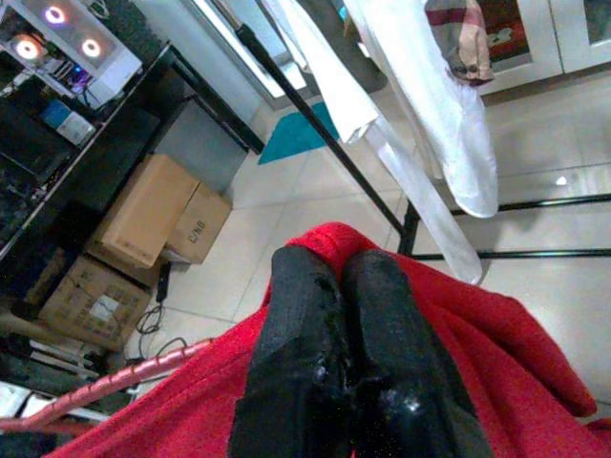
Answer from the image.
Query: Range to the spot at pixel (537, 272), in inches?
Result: 33.2 inches.
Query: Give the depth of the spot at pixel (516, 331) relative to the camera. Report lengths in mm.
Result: 122 millimeters.
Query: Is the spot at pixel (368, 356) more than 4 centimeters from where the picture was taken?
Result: Yes.
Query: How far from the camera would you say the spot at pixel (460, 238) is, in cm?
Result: 82.9 centimeters.
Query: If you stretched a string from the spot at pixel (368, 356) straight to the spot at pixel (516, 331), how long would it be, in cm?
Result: 8.5 centimeters.
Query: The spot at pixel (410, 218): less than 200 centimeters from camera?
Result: Yes.
